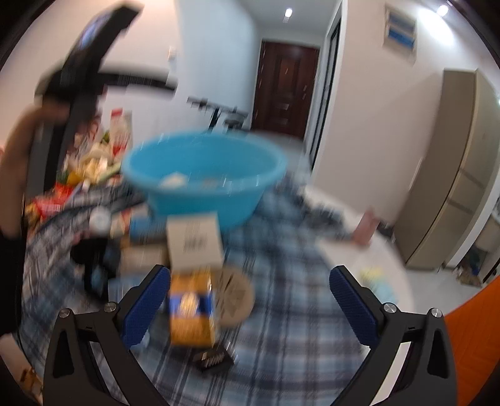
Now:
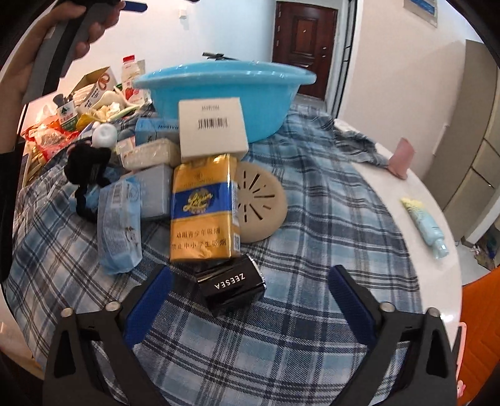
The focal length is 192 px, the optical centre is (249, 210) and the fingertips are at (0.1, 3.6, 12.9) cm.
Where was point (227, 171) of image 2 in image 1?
[208, 284]
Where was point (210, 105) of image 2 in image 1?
[192, 224]
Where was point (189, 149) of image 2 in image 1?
[178, 262]
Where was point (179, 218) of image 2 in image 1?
[175, 316]
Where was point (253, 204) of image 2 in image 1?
[229, 298]
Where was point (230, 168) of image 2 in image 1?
[211, 280]
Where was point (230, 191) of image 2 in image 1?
[210, 299]
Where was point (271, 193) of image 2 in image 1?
[242, 289]
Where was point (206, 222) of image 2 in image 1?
[195, 321]
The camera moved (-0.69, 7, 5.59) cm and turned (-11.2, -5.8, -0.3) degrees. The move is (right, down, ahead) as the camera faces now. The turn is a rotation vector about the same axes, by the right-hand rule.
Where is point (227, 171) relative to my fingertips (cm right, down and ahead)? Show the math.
Same point in image 1: (208, 284)
Lens distortion: too large to triangulate
Depth by eye ~ 14.7 cm
Right of the camera = (x - centre x) * depth / focal length = (227 - 249) * 14.7 / 192 = -1.7 cm
Down from the camera = (y - centre y) * depth / focal length = (171 - 210) * 14.7 / 192 = -3.0 cm
Offset = (right, down, depth) - fingertips = (-1.7, -3.0, 14.7) - (0.1, 3.6, 12.9) = (-1.8, -6.6, 1.8) cm
If I closed now, would that point be between the fingertips? no
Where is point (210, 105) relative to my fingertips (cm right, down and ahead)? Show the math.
Same point in image 1: (192, 224)
Lens distortion: too large to triangulate
Depth by eye ~ 15.2 cm
Right of the camera ~ -3.6 cm
Down from the camera ~ -9.5 cm
Offset = (right, down, depth) - fingertips = (-3.6, -9.5, 15.2) - (0.1, 3.6, 12.9) = (-3.7, -13.1, 2.3) cm
If I closed now, would that point be between the fingertips? no
